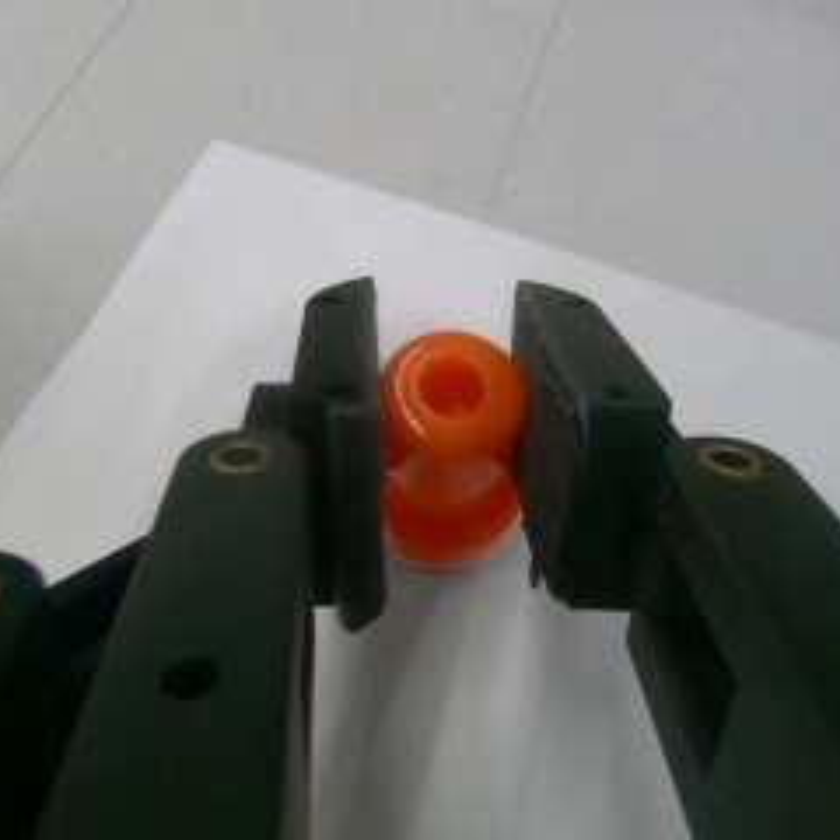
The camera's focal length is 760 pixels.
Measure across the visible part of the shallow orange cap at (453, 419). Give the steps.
Actual size ≈ 3.4 cm
Opposite edges: (453, 334), (453, 565)
Size in pixels = 565 - 334 = 231 px
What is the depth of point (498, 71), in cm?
16.4
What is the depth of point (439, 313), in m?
0.136
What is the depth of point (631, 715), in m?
0.107
